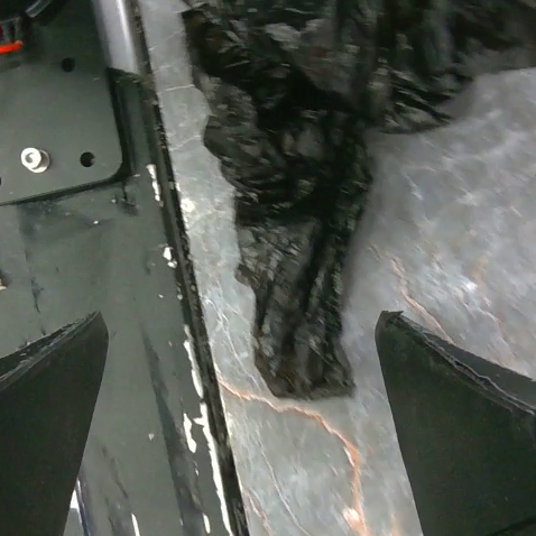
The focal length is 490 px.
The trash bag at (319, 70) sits 0.081m from the gripper's fingertips.
